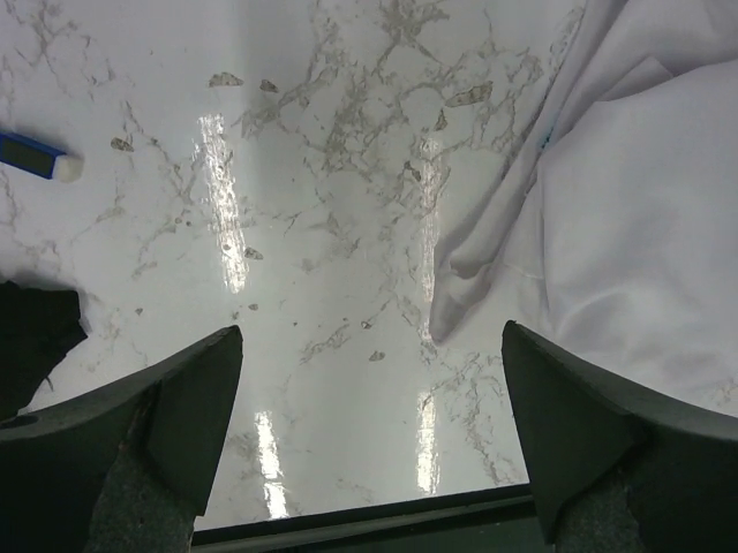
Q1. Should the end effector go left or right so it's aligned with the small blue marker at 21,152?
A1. Left, that's it.

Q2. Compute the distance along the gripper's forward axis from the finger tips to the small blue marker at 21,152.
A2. 9.8 cm or so.

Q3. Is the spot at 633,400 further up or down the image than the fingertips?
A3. In the image, the spot at 633,400 appears further down.

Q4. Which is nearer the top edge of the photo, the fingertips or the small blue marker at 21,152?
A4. The small blue marker at 21,152 is nearer the top of the photo than the fingertips.

